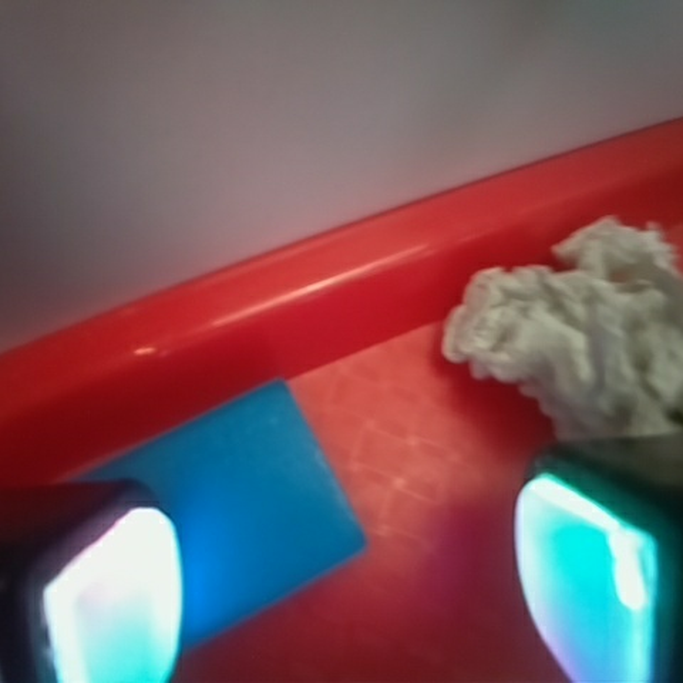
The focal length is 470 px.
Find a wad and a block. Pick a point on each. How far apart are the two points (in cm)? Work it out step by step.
Wad: pixel (618, 335), depth ≈ 6.8 cm
Block: pixel (246, 500), depth ≈ 7.6 cm
Offset across the image ≈ 6.2 cm
Depth offset = 7.6 − 6.8 = 0.8 cm
Straight-line distance = √(offset across the image² + depth offset²) = √(6.2² + 0.8²) = 6.3 cm
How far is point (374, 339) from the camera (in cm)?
8.9
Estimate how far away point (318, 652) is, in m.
0.07
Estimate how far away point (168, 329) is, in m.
0.07
